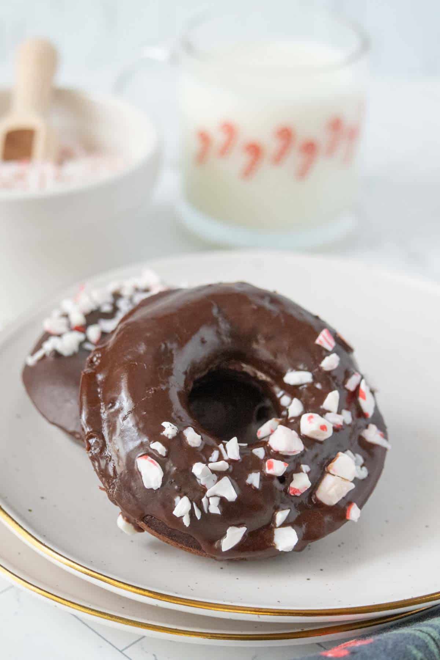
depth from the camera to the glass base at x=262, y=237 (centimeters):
51
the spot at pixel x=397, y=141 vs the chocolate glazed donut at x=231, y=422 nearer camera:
chocolate glazed donut at x=231, y=422
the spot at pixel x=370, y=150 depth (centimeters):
61
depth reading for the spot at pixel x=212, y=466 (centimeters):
33
